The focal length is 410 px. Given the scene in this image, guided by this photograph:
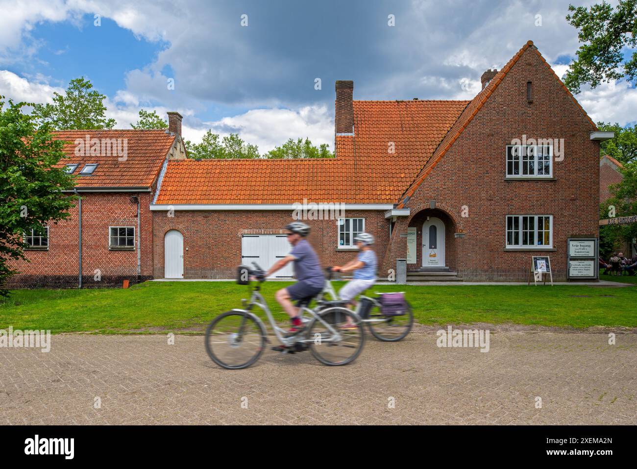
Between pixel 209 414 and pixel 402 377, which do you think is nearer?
pixel 209 414

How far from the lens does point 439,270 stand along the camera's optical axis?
1964cm

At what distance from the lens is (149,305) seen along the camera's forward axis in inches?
466

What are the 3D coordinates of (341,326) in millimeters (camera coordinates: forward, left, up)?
(5926, -327, -1317)

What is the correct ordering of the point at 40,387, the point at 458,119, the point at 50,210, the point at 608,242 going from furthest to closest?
the point at 608,242 > the point at 458,119 > the point at 50,210 > the point at 40,387

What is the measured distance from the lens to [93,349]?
22.7 feet

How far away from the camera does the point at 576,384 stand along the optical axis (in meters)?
5.05

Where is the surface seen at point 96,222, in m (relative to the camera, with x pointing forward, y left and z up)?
(19.72, 10.60, 0.56)

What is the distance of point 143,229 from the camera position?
19688mm

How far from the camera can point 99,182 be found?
19.8 meters

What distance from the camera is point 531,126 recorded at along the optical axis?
1861 cm

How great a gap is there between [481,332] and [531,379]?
117 inches

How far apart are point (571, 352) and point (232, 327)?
5.34 metres

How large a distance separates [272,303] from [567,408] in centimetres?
794

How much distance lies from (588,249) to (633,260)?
10.3m

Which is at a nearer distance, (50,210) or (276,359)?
(276,359)

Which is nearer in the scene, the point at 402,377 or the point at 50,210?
the point at 402,377

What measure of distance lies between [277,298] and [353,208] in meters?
13.9

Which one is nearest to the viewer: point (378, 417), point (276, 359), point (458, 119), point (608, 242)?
point (378, 417)

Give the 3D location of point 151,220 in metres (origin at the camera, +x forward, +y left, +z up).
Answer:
(19.77, 8.00, 0.68)

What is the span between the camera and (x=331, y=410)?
4.25 meters

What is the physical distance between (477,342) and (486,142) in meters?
13.7
